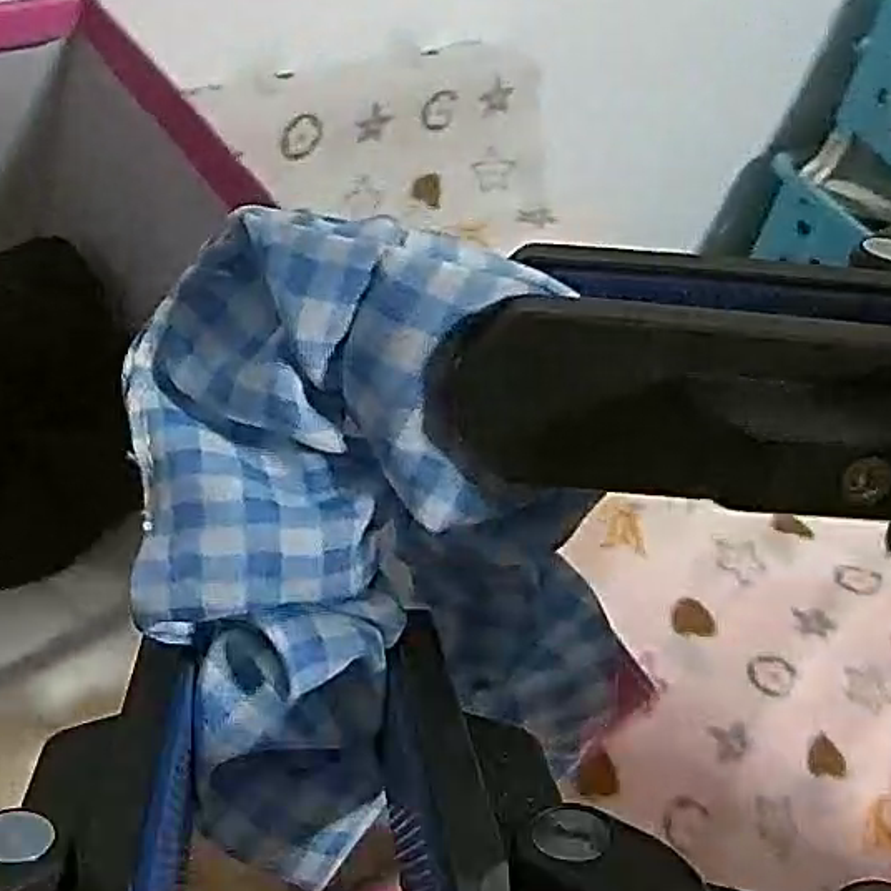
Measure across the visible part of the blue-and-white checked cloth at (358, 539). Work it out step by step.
True span: about 4.8 cm
Endpoints: (132, 574), (592, 504)
Span in the image = sqrt((592 - 132)^2 + (574 - 504)^2) = 465 px
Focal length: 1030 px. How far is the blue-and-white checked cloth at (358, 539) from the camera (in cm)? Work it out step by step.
Distance from the camera = focal length * true span / span in the image = 1030 * 4.8 / 465 = 10.6 cm
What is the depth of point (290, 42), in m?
0.40
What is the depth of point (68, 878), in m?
0.07
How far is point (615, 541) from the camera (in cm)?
34.8
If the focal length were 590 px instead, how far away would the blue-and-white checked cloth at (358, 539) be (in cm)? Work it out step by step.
Distance from the camera = focal length * true span / span in the image = 590 * 4.8 / 465 = 6.1 cm
